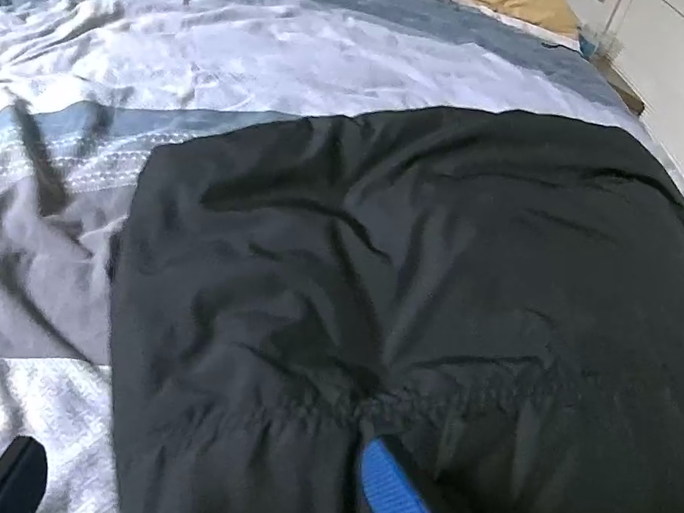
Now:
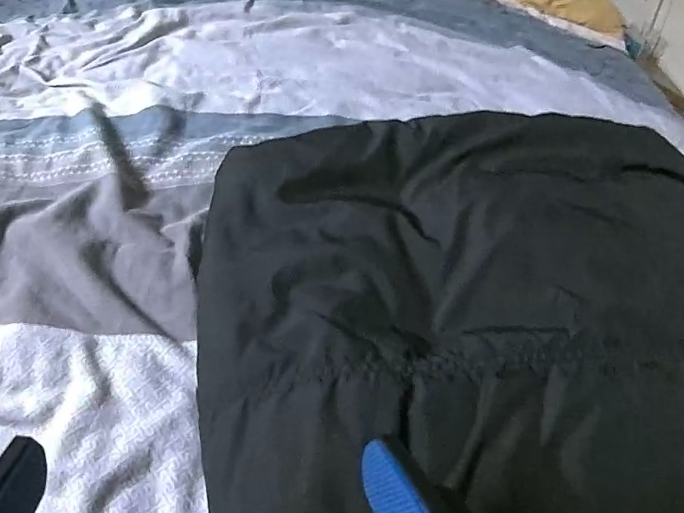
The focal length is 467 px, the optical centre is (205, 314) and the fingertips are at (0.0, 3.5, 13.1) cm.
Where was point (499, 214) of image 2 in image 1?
[459, 224]
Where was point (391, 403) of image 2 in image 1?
[335, 454]
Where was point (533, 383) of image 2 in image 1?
[503, 425]
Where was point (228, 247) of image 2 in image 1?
[143, 261]
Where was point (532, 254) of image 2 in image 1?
[497, 271]
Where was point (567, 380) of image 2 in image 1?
[541, 419]
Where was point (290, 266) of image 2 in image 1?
[214, 286]
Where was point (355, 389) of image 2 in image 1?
[290, 437]
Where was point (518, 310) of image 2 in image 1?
[483, 337]
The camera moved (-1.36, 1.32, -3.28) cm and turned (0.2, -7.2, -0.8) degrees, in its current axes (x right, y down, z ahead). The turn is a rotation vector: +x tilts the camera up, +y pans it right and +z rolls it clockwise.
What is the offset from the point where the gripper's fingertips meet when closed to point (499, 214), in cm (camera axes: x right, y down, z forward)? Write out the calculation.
Same point in image 1: (459, 224)
Lens distortion: too large to triangulate
Depth ≈ 19.8 cm
Right of the camera ≈ 14.9 cm
Down from the camera ≈ -5.1 cm
Offset = (right, down, depth) - fingertips = (14.9, -5.1, 19.8) - (0.0, 3.5, 13.1) = (14.9, -8.6, 6.7) cm
Would the fingertips close on that exact spot? no
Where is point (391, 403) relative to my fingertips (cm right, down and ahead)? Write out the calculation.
Same point in image 1: (335, 454)
Lens distortion: large, but it mostly cancels out here
Without the rotation = (335, 454) rotated by (-0.2, 7.2, 0.8) degrees = (399, 464)
Disparity in y = 464 - 403 = 61 px
Pixels from centre = 464 - 314 = 150 px
Depth = (focal length · move down - pixels from centre · move ahead) / disparity = (467 · 1.32 - 150 · (-3.28)) / 61 = (616.44 - (-492)) / 61 = 1108.44 / 61 = 18.2 cm
Right of the camera ≈ 7.8 cm
Down from the camera ≈ 3.7 cm
Offset = (right, down, depth) - fingertips = (7.8, 3.7, 18.2) - (0.0, 3.5, 13.1) = (7.8, 0.2, 5.1) cm
Would the fingertips close on that exact spot? no
